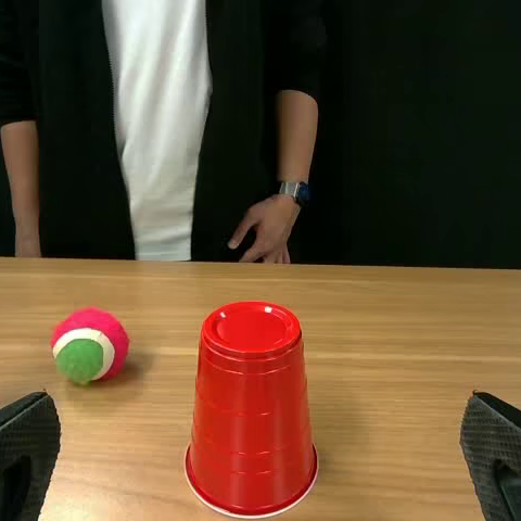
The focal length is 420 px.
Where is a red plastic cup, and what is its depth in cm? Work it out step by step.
Pixel: (251, 460)
Edges: (193, 416), (307, 403)
Size in the image = sqrt((307 - 193)^2 + (416 - 403)^2) = 115 px
Real size: about 7.4 cm
Depth = focal length * real size / size in the image = 420 * 7.4 / 115 = 27.0 cm
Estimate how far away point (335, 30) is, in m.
0.724
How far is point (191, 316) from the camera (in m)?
0.497
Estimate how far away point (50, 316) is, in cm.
49.6
